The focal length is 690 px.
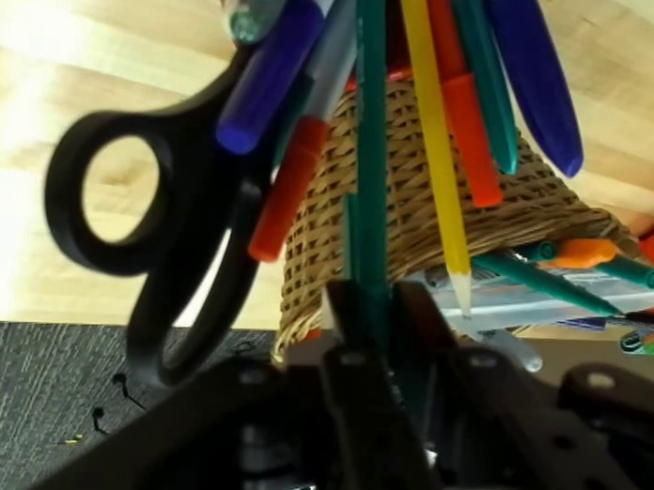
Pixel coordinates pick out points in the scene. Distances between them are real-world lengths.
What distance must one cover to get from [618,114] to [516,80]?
0.997 ft

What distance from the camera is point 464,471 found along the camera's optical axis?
0.122m

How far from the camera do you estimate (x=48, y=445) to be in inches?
164.48

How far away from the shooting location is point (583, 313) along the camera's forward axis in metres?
0.267

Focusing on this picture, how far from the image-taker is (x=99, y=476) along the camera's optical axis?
0.090m

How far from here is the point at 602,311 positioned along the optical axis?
257mm

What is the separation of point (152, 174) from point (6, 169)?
0.076 meters

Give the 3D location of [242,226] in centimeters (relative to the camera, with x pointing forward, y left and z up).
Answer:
(17.5, 2.2, 0.5)

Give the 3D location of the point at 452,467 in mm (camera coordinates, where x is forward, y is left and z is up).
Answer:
(128, -23, -41)

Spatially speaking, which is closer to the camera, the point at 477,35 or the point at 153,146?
the point at 153,146

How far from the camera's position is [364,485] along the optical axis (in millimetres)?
87

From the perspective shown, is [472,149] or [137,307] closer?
[137,307]

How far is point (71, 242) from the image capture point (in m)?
0.131

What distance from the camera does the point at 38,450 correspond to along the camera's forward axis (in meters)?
4.208

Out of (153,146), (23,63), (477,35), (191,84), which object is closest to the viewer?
(153,146)

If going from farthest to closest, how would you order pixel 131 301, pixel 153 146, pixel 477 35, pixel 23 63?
1. pixel 131 301
2. pixel 23 63
3. pixel 477 35
4. pixel 153 146

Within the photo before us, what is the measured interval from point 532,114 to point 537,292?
0.092 metres

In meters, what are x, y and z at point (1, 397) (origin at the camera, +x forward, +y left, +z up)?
(3.251, 1.606, -0.755)

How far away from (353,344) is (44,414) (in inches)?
156.13

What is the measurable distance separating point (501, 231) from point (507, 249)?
0.034ft

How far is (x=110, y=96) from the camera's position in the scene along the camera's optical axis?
0.304m

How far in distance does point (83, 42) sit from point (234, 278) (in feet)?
0.499

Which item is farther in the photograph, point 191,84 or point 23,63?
point 191,84
